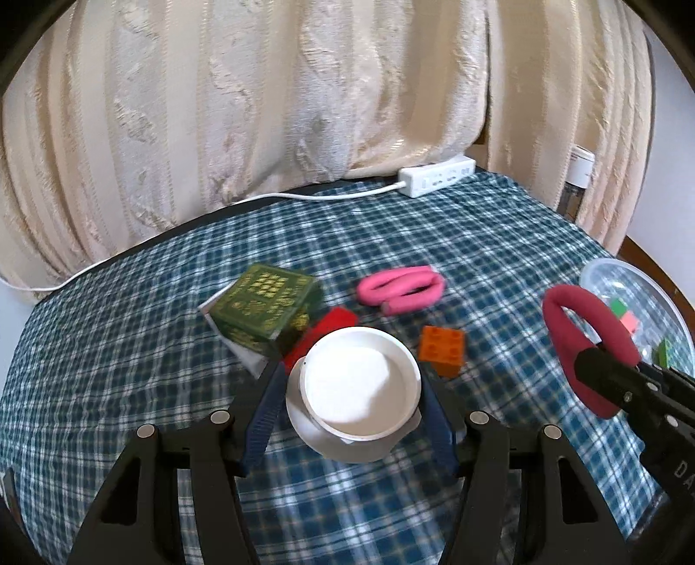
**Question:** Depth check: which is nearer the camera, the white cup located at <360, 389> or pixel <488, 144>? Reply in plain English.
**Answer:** From the camera's viewpoint, the closer of the white cup located at <360, 389> and pixel <488, 144> is the white cup located at <360, 389>.

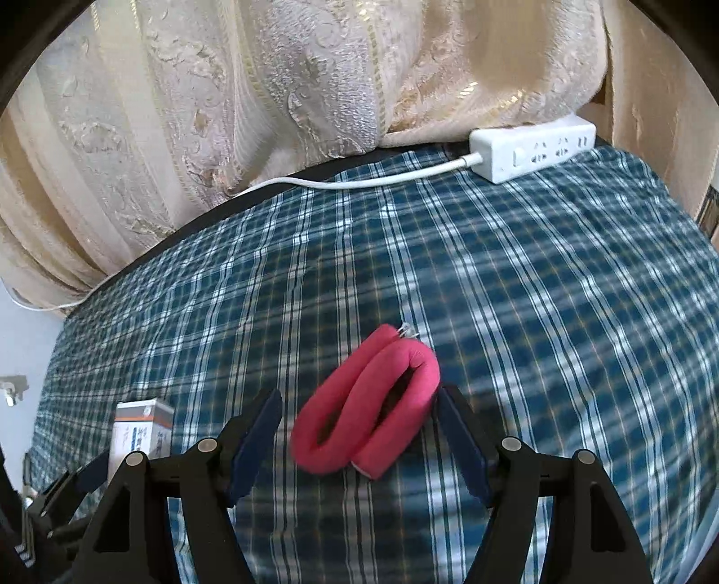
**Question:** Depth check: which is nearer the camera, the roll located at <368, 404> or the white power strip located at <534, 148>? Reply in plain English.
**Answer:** From the camera's viewpoint, the closer of the roll located at <368, 404> and the white power strip located at <534, 148> is the roll.

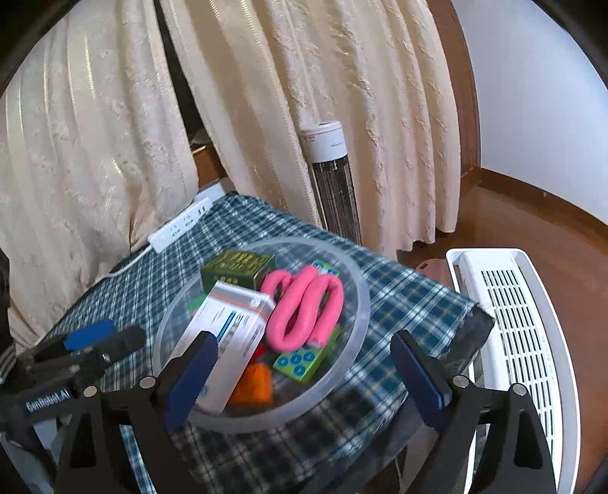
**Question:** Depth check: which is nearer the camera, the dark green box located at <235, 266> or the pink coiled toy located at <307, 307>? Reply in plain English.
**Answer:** From the camera's viewpoint, the closer of the dark green box located at <235, 266> and the pink coiled toy located at <307, 307> is the pink coiled toy.

